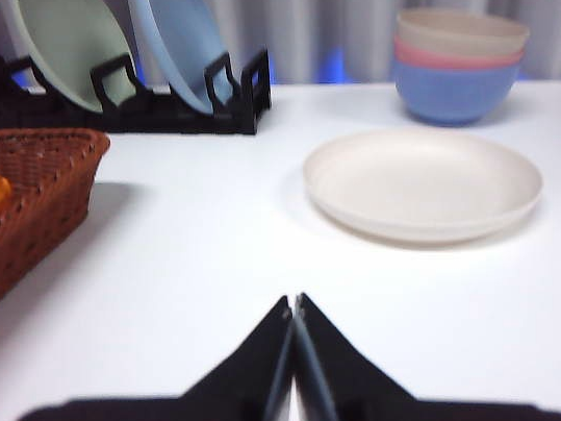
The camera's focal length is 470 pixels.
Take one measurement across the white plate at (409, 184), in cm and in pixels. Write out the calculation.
Physical size: about 18.9 cm
Opposite edges: (305, 181), (541, 190)
Apparent size = sqrt((541 - 305)^2 + (190 - 181)^2) = 236 px
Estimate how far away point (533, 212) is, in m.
0.397
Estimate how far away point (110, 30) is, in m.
0.677
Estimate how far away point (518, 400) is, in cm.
24.0
